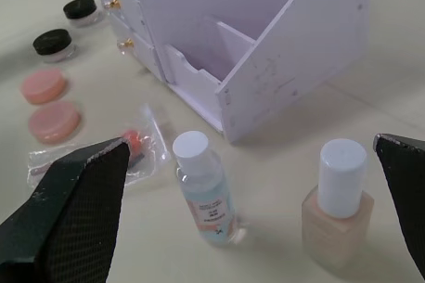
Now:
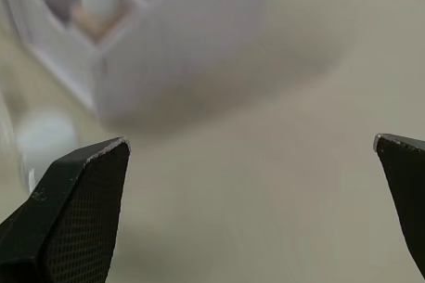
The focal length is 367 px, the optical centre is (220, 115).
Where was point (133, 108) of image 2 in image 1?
[253, 127]
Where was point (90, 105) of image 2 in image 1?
[220, 128]
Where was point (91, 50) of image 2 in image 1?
[216, 85]
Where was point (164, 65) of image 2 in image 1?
[275, 90]
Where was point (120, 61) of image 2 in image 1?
[239, 91]
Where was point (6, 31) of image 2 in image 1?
[158, 78]
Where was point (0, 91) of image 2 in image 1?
[157, 123]
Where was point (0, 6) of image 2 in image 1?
[153, 61]
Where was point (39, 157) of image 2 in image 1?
[187, 157]
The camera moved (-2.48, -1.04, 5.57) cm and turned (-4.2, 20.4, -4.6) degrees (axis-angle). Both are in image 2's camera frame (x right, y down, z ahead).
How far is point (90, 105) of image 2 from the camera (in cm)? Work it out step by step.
In image 1: (220, 128)
Lens distortion: small
Corrected for the turn = (220, 128) rotated by (4.2, -20.4, 4.6) degrees = (84, 95)
Parallax in y = 95 − 105 = -10 px
Pixels from centre = 95 − 115 = -20 px
Depth = (focal length × move down − pixels from centre × move ahead) ÷ parallax = (367 × (-1.04) − (-20) × 5.57) ÷ (-10) = (-381.68 − (-111.4)) ÷ (-10) = -270.28 ÷ (-10) = 27.0 cm
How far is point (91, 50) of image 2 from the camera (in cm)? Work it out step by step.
In image 1: (216, 85)
Lens distortion: small
Corrected for the turn = (216, 85) rotated by (4.2, -20.4, 4.6) degrees = (82, 49)
Parallax in x = 82 − 91 = -9 px, too small to triangulate
Depth ≈ 23.7 cm
